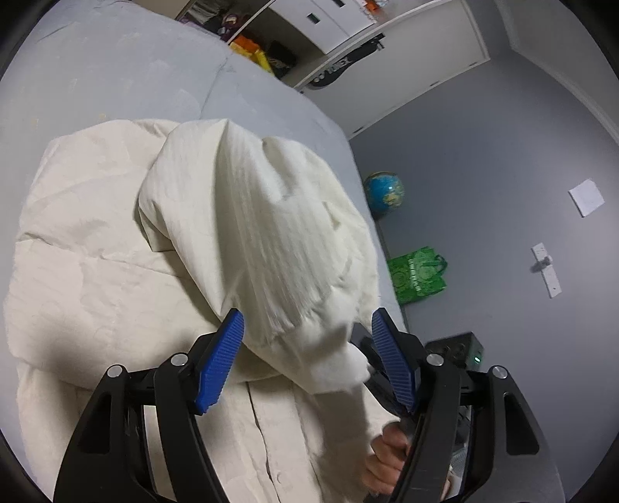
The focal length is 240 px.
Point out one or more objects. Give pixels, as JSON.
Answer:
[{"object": "jacket", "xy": [97, 279]}, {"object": "bed", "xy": [116, 70]}]

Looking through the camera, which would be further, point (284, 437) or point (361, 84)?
point (361, 84)

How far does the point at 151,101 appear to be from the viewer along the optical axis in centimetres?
27.4

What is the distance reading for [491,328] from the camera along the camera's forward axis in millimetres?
1104

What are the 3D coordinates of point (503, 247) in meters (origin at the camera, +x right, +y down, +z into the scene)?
(1.246, -0.033, 1.157)

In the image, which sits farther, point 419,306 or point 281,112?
point 419,306

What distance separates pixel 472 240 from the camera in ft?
4.29

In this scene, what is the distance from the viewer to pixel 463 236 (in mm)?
1349

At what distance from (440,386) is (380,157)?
212.4 cm

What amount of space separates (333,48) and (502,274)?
5.560 ft

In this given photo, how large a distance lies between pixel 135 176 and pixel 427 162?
6.240ft

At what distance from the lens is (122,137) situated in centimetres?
21.9

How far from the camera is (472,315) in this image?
1.21 metres

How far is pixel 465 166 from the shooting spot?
4.607ft

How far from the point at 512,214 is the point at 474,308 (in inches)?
26.88

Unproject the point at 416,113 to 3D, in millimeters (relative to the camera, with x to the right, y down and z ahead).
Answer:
(978, -1281, 1752)

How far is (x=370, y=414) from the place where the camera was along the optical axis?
32.2 cm

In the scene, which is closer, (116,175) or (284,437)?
(116,175)
